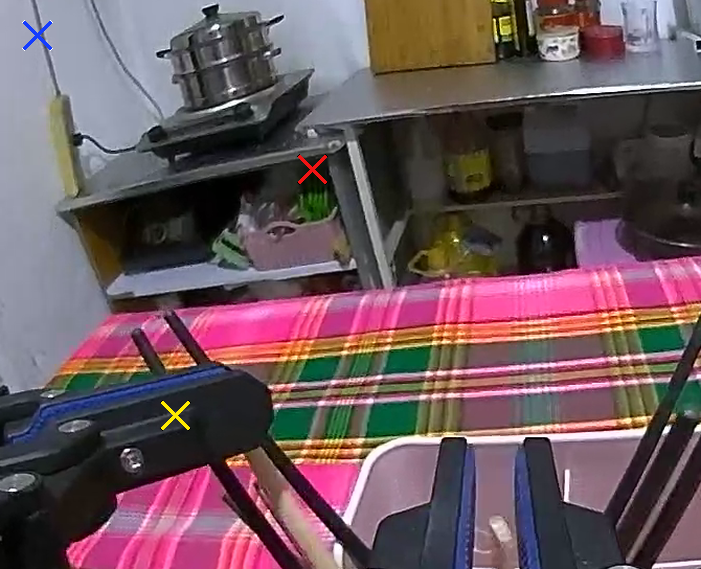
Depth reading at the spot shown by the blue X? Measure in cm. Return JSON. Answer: {"result_cm": 134.0}
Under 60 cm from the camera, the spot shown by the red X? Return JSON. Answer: {"result": false}
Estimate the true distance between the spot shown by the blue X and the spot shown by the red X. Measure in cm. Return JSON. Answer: {"result_cm": 77.3}
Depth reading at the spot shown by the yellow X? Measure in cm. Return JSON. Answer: {"result_cm": 13.1}
